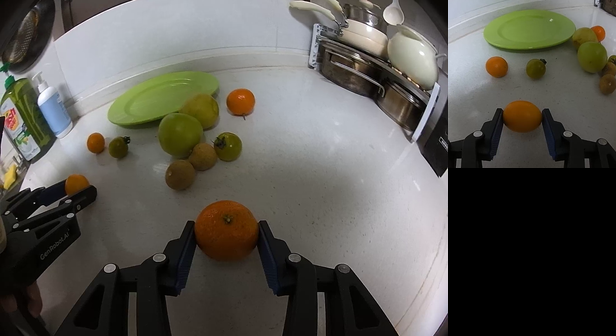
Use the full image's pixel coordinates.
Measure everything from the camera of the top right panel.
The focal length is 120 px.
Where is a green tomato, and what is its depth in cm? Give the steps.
Position in the image: (535, 68)
Edges: (525, 69), (546, 69)
Apparent span = 546 - 525 = 21 px
Real span ≈ 2.8 cm
Depth = focal length * real span / apparent span = 120 * 2.8 / 21 = 16.0 cm
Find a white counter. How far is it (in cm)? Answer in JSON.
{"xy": [456, 105], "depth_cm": 15.9}
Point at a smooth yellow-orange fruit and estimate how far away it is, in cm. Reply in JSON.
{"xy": [522, 117], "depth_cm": 9.8}
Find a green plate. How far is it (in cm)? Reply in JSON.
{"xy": [528, 29], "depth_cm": 27.0}
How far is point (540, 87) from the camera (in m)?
0.17
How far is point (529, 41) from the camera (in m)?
0.23
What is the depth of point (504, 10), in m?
0.32
